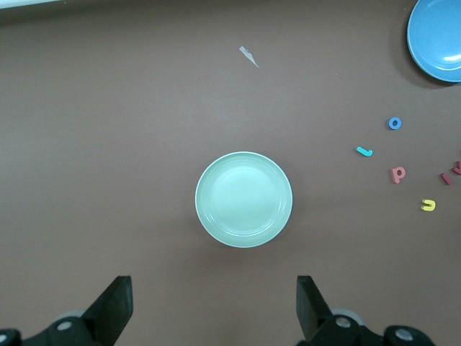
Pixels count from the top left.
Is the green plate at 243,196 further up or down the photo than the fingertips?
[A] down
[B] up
B
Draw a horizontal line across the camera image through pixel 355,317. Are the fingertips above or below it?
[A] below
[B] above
B
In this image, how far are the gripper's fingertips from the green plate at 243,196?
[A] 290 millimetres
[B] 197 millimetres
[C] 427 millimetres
C
